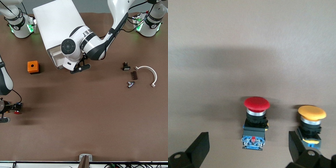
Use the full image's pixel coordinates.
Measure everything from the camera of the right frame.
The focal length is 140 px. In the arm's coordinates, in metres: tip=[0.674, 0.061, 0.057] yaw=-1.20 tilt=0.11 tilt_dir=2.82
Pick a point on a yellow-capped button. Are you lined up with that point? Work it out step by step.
Yellow-capped button: pixel (312, 113)
Where the gripper would land: (252, 119)
Gap right in the image ≈ 0.087 m
Gap up in the image ≈ 0.011 m
Image right, in the arm's axes = (cos(yaw), sin(yaw)) = (cos(-1.20), sin(-1.20)) = (0.362, -0.932)
Image up, in the arm's axes = (-sin(yaw), cos(yaw)) = (0.932, 0.362)
Move = gap right · image right + gap up · image up = 0.087 · (0.362, -0.932) + 0.011 · (0.932, 0.362) = (0.042, -0.077) m
Goal = tip + move = (0.674, 0.061) + (0.042, -0.077) = (0.716, -0.016) m
Distance to move = √(0.042² + (-0.077)²) = 0.088 m
Lined up (within 0.02 m)? 0.088 ≥ 0.02, so no
